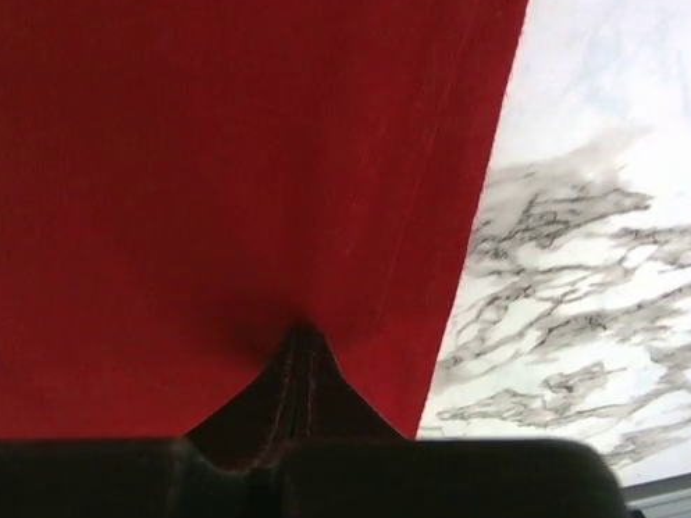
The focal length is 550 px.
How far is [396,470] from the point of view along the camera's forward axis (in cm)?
3.2

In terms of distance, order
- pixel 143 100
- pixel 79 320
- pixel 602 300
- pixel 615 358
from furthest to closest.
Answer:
pixel 615 358
pixel 602 300
pixel 79 320
pixel 143 100

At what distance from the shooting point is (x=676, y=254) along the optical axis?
0.559 ft

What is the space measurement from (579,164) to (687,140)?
0.030 m

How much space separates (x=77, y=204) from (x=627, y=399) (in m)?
0.225

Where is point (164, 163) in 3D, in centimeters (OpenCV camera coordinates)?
(-3.6, -1.9, 10.7)

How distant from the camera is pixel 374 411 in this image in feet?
0.298

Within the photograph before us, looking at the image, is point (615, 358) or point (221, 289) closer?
point (221, 289)

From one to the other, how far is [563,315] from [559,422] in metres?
0.076

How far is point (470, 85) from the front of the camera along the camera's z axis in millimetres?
112

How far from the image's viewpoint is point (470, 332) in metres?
0.170

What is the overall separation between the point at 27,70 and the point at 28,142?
0.045ft

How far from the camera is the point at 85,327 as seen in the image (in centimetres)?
13.0

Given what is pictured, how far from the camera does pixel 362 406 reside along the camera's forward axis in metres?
0.094

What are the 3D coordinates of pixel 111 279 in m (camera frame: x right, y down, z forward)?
(-0.053, 0.005, 0.122)

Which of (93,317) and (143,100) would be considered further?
(93,317)

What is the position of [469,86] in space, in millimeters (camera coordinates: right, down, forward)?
(25, -35, 112)

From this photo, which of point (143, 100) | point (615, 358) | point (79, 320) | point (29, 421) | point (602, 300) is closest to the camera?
point (143, 100)

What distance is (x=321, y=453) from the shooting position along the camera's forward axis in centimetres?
3.3

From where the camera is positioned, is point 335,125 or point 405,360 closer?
point 335,125

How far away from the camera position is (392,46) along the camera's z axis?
101 mm

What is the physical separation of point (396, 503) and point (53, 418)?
150 mm

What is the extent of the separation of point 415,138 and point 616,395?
169 millimetres
